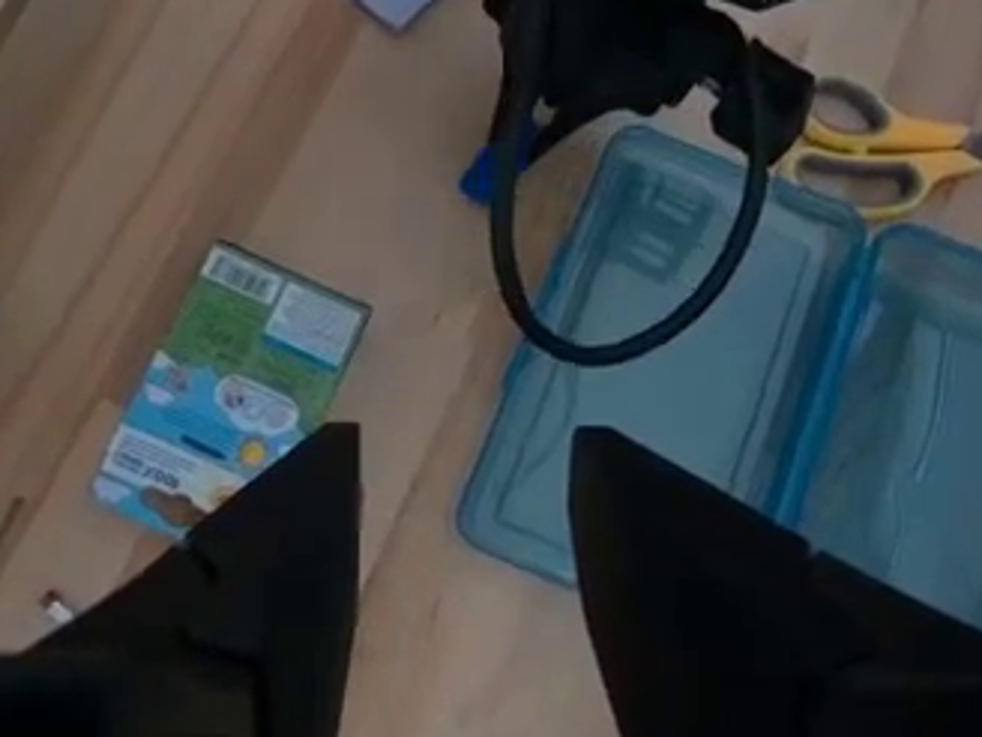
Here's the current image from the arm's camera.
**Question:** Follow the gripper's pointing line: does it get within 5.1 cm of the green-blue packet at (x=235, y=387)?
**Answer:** no

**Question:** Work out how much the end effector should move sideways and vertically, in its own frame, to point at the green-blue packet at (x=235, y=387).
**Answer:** 7.3 cm to the left / 10.5 cm down

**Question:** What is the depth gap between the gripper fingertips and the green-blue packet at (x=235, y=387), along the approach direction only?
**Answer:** 25.6 cm

